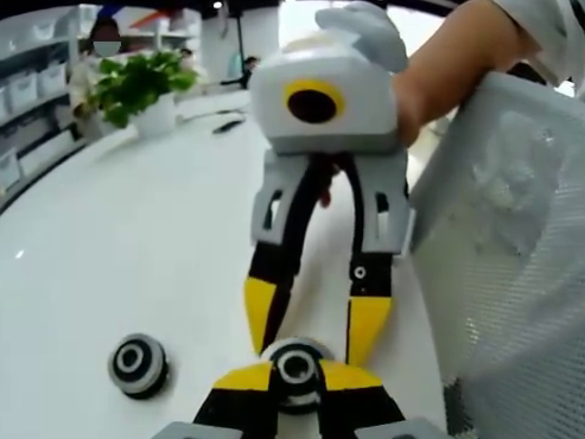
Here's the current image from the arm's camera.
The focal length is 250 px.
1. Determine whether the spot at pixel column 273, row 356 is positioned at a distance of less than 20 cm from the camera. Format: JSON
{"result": true}
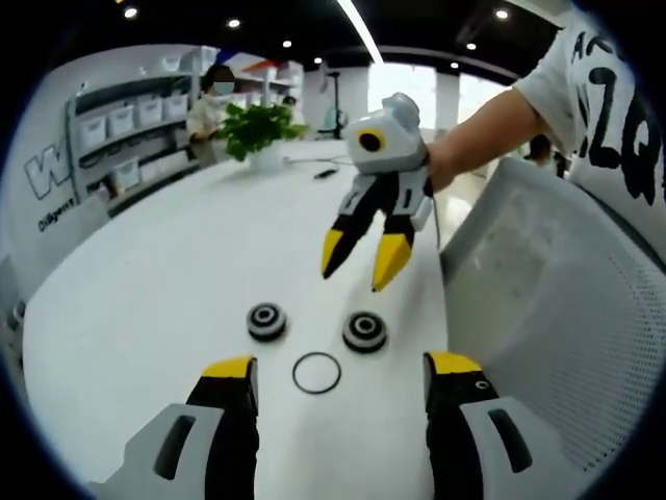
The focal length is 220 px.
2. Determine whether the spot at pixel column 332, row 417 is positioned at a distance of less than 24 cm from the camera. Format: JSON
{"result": true}
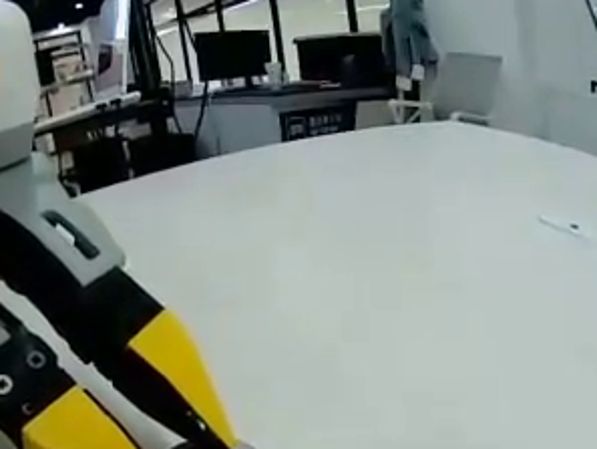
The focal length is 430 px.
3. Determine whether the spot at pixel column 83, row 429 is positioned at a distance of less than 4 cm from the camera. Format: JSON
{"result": false}
